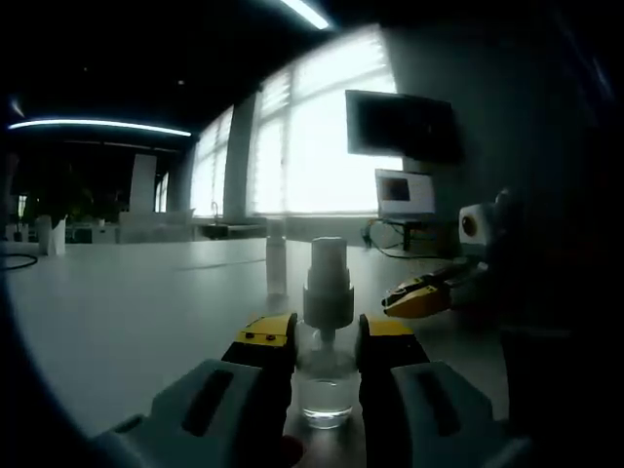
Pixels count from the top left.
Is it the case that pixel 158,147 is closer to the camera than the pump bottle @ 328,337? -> No.
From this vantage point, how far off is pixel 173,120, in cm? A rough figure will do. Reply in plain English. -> Relative to the camera, pixel 173,120 sits at a depth of 285 centimeters.
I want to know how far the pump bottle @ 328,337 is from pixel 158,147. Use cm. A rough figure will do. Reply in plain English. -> Straight-line distance, the pump bottle @ 328,337 to pixel 158,147: 560 centimeters.
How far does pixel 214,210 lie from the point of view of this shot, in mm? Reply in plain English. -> Pixel 214,210 sits 2928 millimeters from the camera.
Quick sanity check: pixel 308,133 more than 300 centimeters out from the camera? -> No.
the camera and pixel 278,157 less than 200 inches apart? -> Yes.
